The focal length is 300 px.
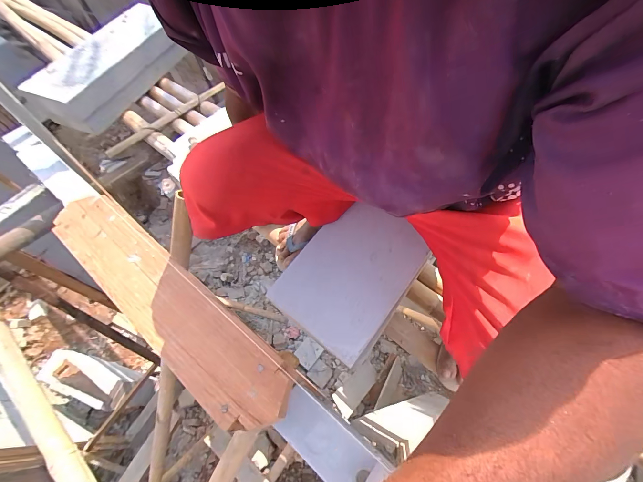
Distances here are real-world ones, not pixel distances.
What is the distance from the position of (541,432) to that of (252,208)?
431 mm

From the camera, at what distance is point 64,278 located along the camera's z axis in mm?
1455

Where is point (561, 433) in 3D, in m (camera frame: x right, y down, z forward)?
(0.123, 0.098, 0.152)

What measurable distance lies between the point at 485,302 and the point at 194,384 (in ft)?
1.244

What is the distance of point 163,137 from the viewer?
1101 mm

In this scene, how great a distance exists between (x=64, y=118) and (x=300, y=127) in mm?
1289

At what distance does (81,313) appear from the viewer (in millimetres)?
1337

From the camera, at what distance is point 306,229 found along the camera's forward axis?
0.796 metres

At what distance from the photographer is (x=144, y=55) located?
121.3 cm

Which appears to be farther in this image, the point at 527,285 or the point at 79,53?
the point at 79,53

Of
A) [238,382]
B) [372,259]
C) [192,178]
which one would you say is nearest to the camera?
[238,382]

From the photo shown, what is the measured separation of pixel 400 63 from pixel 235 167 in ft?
1.016

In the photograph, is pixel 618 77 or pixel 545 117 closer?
pixel 618 77

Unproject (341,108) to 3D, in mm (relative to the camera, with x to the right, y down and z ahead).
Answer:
(17, -109, 243)

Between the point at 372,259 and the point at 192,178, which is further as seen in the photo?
the point at 372,259

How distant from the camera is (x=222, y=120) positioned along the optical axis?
109.1 cm

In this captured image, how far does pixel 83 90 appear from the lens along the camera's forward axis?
3.407 feet

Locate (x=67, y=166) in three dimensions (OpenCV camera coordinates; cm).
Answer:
(-79.6, -23.4, 94.5)

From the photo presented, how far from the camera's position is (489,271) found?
1.115 ft

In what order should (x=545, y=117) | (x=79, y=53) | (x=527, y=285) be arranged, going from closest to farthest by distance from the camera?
(x=545, y=117)
(x=527, y=285)
(x=79, y=53)

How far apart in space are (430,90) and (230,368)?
394 millimetres

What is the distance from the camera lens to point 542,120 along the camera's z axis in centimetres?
14.3

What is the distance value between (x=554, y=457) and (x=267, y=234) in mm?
796
